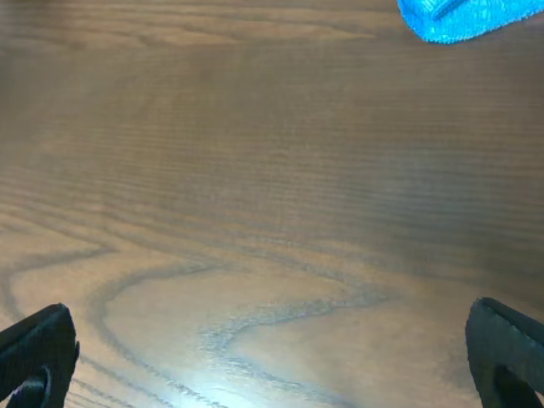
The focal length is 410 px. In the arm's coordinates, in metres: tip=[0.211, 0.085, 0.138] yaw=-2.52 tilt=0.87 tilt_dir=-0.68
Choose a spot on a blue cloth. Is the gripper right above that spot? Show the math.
Blue cloth: pixel (450, 15)
Spot straight below the gripper: (342, 347)
Offset right in the picture ≈ 0.086 m
Offset up in the picture ≈ 0.201 m
Picture right, in the arm's axes = (cos(yaw), sin(yaw)) = (cos(-2.52), sin(-2.52)) = (-0.813, -0.582)
Picture up, in the arm's axes = (-sin(yaw), cos(yaw)) = (0.582, -0.813)
Move = offset right · picture right + offset up · picture up = 0.086 · (-0.813, -0.582) + 0.201 · (0.582, -0.813) = (0.047, -0.213) m
Target = tip + move = (0.211, 0.085) + (0.047, -0.213) = (0.258, -0.128) m
Length of the move = √(0.047² + (-0.213)²) = 0.218 m
Lined up (within 0.02 m)? 0.218 ≥ 0.02, so no
